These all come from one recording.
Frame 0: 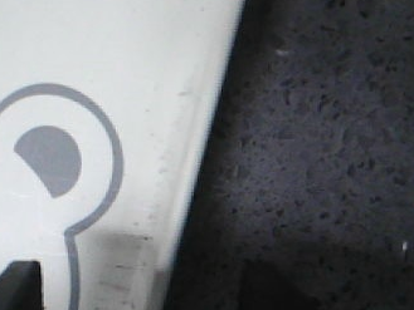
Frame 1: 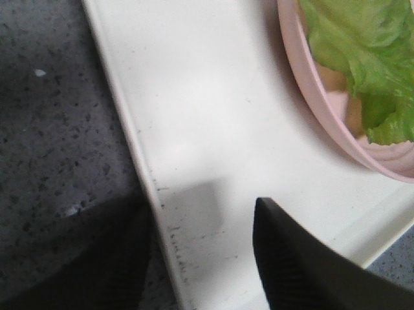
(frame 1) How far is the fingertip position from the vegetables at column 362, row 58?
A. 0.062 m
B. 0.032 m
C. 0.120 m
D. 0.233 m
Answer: C
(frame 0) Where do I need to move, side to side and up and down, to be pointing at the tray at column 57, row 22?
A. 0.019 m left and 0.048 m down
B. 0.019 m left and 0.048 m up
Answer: B
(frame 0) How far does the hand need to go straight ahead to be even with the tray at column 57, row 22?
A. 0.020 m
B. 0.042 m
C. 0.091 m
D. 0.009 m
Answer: B
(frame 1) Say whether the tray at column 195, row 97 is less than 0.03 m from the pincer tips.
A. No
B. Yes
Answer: A
